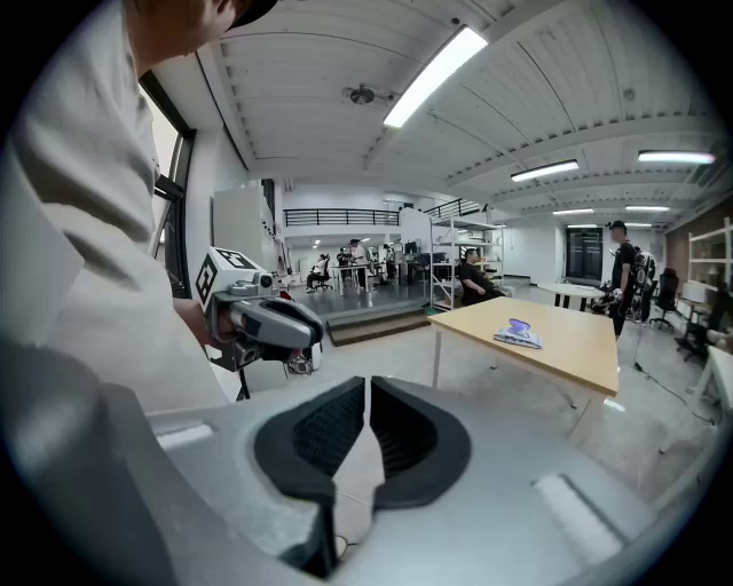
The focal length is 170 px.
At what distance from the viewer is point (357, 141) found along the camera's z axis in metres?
2.072

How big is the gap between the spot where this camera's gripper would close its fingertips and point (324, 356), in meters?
2.296

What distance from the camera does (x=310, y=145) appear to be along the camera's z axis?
2.054 meters

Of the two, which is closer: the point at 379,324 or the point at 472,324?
the point at 472,324

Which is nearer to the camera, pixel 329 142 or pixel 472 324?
pixel 472 324

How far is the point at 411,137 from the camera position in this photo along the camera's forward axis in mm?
2032

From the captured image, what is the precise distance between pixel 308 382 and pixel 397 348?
1.238 metres

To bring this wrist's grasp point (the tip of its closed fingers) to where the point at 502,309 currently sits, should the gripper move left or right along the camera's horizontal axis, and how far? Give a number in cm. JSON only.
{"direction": "right", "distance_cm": 102.1}

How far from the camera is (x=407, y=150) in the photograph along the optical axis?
2.377 m

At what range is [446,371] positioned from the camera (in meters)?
1.681

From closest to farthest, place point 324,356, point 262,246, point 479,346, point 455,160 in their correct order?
point 479,346 < point 262,246 < point 324,356 < point 455,160

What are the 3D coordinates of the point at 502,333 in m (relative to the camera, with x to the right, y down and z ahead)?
(0.633, 0.199, 0.689)

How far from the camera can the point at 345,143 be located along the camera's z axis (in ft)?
6.925

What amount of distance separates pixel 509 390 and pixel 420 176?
3920 millimetres

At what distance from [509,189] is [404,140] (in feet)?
11.511

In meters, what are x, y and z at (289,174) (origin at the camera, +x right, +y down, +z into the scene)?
(-1.300, -1.923, 2.364)

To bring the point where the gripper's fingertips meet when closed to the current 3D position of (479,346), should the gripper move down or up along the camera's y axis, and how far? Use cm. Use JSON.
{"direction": "down", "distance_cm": 22.2}

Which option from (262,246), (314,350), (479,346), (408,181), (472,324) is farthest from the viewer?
(408,181)

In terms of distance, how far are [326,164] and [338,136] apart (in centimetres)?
64.6

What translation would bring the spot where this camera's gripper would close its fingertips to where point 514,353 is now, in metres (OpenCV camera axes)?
(0.627, 0.208, 0.475)

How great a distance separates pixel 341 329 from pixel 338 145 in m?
2.895

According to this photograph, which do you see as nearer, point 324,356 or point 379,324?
point 324,356

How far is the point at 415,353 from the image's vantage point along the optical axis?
7.098 ft

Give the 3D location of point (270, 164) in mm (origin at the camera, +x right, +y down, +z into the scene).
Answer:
(-1568, -2050, 2178)

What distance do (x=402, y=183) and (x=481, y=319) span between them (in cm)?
328.9

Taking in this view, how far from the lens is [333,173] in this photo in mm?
2616

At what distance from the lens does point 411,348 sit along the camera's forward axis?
2283 mm
